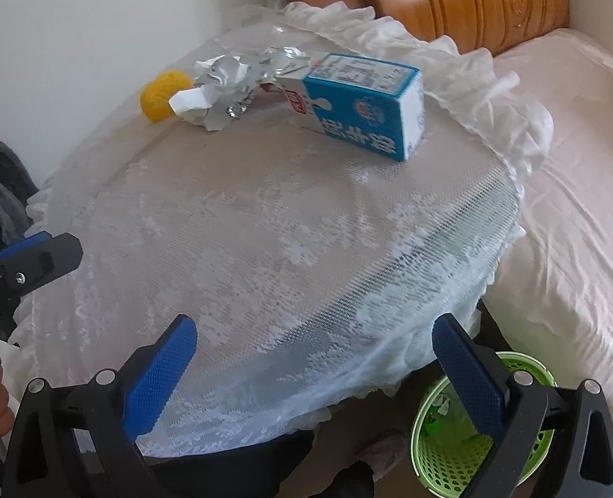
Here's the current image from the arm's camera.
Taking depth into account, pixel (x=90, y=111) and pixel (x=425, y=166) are 25.8 in apart.
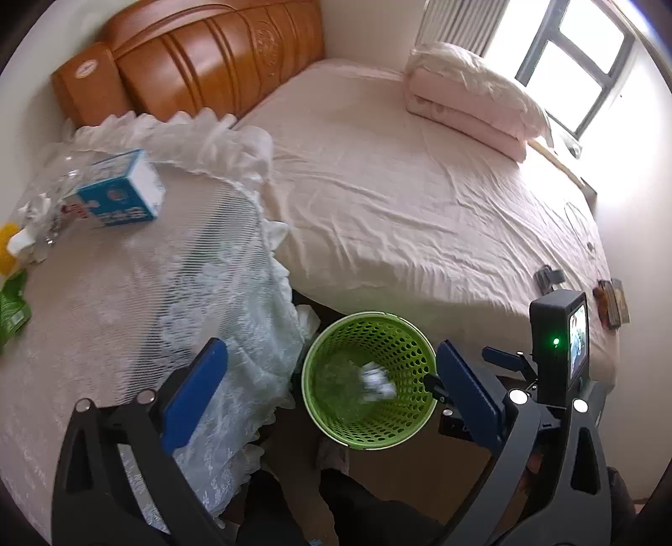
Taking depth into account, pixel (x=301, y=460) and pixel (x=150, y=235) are 37.0 in apart.
